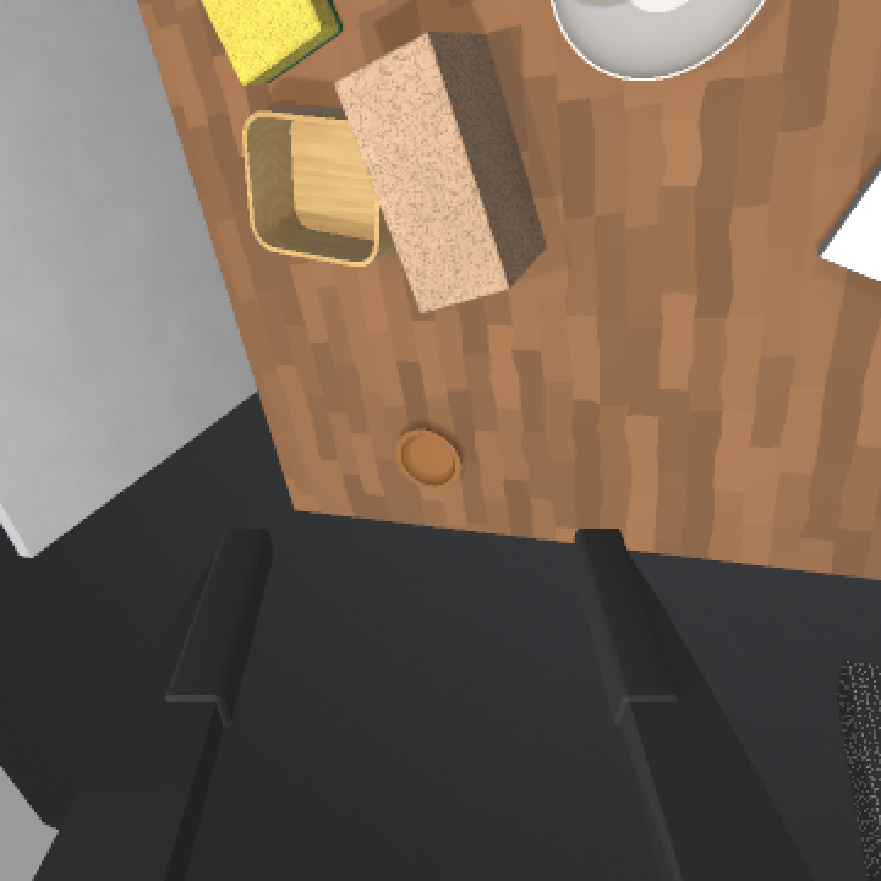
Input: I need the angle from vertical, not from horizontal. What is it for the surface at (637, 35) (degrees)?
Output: 49
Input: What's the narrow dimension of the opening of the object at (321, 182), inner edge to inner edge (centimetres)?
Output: 8
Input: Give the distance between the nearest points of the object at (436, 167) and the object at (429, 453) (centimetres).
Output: 14
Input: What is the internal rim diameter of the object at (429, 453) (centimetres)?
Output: 5
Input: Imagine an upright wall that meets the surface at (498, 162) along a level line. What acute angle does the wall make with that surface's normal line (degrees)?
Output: 90
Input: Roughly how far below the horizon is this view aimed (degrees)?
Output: 53
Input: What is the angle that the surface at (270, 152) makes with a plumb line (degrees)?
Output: 0
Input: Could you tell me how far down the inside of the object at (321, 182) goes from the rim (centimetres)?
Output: 5
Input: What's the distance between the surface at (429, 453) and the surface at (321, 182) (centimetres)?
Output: 23
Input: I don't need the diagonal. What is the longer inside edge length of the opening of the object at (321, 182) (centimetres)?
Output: 9
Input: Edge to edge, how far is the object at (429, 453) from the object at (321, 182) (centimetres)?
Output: 15
